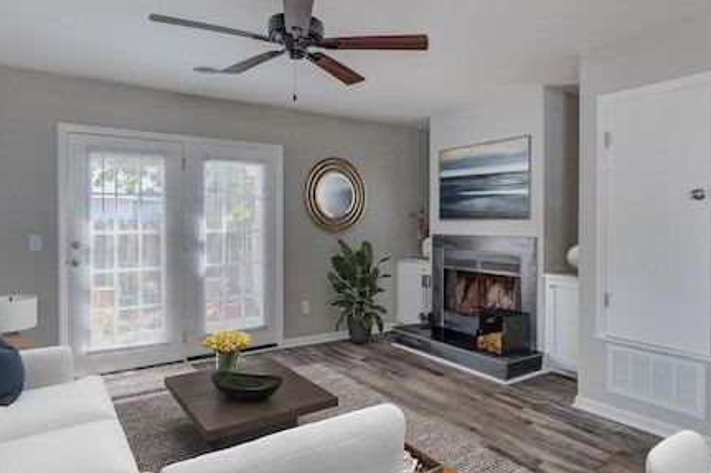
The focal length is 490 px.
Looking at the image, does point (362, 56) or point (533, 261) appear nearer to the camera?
point (362, 56)

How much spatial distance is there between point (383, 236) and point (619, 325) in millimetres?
3173

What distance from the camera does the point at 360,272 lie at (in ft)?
17.8

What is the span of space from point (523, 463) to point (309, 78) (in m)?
3.20

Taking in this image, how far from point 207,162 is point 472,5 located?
9.82 feet

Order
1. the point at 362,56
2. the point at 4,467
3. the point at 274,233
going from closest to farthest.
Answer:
the point at 4,467
the point at 362,56
the point at 274,233

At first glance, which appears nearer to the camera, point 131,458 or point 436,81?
point 131,458

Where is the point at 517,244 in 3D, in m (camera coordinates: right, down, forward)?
(1.50, 0.08, 4.42)

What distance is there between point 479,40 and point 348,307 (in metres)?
3.13

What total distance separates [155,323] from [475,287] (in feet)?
10.1

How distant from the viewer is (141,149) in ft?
14.6

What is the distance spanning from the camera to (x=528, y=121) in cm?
430

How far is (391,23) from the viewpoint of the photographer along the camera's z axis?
290cm

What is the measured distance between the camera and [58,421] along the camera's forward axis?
2.37 m

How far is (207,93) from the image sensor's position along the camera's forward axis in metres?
4.62

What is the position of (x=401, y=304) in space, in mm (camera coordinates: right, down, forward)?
(578, 819, 5905)

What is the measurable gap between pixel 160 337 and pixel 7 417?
2235 millimetres

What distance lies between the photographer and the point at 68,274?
166 inches

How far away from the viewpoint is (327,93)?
14.9 ft

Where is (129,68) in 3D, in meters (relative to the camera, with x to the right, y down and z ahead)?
(-1.74, -1.31, 3.93)

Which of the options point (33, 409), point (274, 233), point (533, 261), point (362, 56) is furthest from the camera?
point (274, 233)

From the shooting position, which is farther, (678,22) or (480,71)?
(480,71)

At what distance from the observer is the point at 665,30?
9.31 feet
